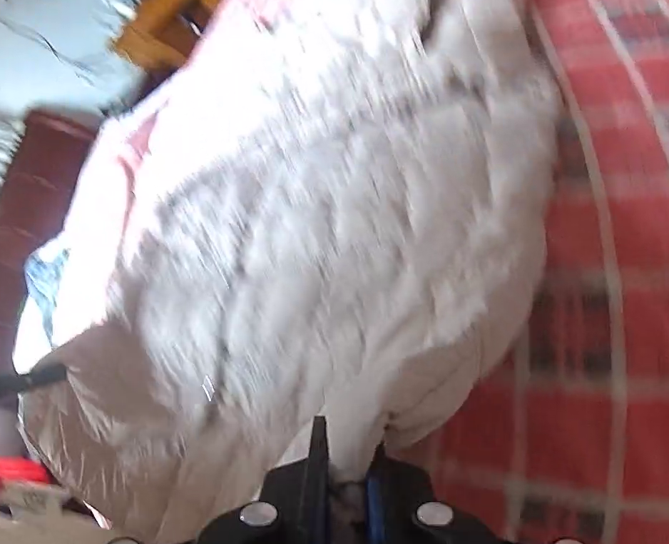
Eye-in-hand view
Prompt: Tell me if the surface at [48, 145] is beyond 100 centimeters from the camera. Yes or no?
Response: yes

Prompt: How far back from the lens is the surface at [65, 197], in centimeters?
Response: Around 236.3 centimeters.

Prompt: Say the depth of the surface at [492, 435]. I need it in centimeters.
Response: 18.7 centimeters from the camera.

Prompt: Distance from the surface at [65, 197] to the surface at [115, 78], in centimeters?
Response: Straight line: 103.6 centimeters.

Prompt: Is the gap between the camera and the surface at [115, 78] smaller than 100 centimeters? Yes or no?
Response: no

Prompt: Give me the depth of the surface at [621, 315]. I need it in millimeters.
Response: Its depth is about 170 millimeters.

